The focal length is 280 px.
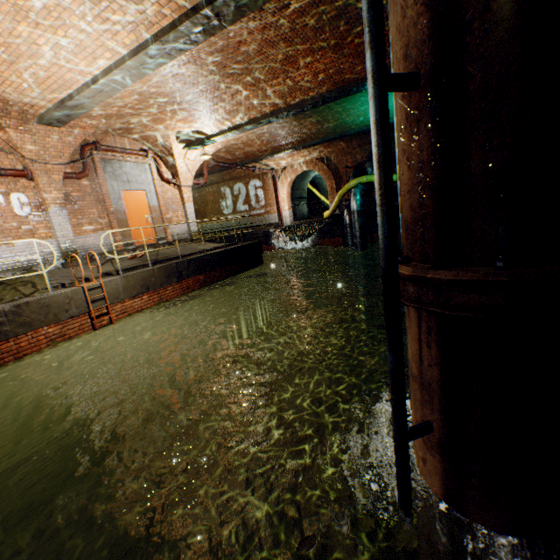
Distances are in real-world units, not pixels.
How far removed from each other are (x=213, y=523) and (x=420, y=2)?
337 inches

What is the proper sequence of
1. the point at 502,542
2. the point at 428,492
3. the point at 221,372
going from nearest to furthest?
the point at 502,542, the point at 428,492, the point at 221,372

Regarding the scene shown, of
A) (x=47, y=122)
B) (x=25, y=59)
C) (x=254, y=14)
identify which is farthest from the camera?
(x=47, y=122)

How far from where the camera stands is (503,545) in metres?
1.78

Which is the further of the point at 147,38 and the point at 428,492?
the point at 147,38

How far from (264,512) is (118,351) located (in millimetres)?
5575

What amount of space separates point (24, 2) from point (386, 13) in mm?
6471

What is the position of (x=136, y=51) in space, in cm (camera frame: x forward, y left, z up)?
(526, 270, 430)

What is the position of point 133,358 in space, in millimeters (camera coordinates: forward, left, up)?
(8367, 4380, -2340)

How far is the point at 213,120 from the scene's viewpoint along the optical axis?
9.77 m

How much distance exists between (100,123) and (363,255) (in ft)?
38.0

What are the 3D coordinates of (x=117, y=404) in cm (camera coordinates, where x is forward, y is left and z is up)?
(793, 460, -353)

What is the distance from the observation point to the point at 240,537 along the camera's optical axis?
19.1 feet

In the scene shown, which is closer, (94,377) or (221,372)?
(94,377)

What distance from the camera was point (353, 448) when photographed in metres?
7.59

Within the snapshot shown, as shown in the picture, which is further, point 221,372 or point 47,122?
point 221,372

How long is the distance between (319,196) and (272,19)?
2394cm

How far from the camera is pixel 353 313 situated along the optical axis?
16250 mm

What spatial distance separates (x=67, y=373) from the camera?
22.6ft

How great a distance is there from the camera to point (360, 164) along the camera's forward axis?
1708 cm

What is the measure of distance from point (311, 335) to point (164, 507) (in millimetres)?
9307

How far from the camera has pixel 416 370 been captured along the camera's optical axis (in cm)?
202

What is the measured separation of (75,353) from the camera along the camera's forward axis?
7055 millimetres
